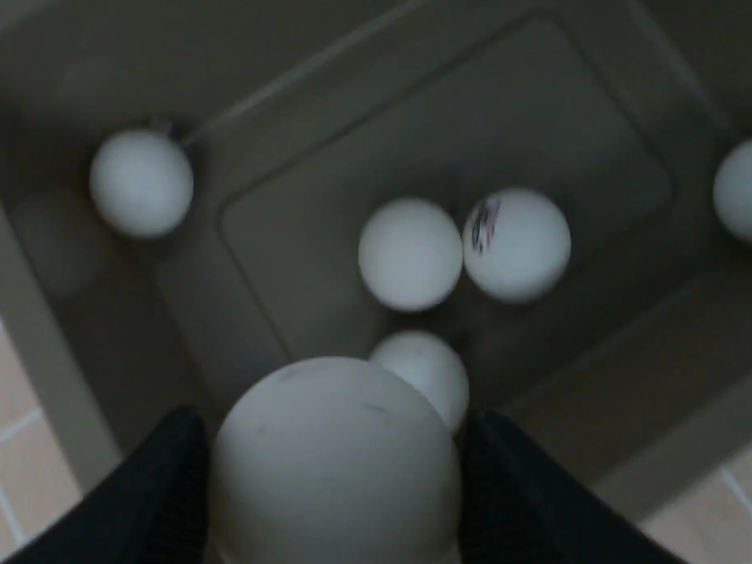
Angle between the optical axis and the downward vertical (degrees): 14
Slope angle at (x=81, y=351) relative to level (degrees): 78
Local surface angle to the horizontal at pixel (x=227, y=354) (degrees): 0
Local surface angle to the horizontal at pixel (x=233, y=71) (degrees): 83
